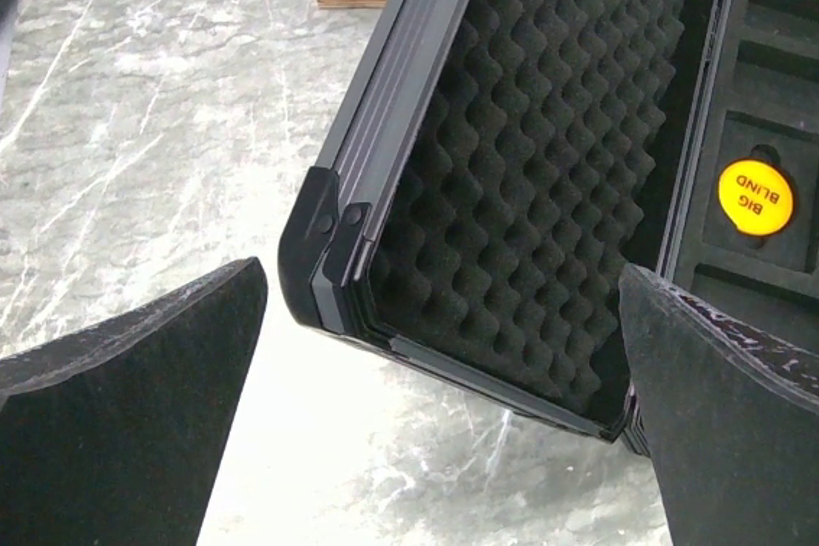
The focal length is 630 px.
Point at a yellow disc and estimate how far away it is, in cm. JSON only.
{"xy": [753, 188], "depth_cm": 38.6}
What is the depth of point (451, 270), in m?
0.239
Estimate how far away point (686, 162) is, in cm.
36.9
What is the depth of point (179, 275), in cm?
38.5
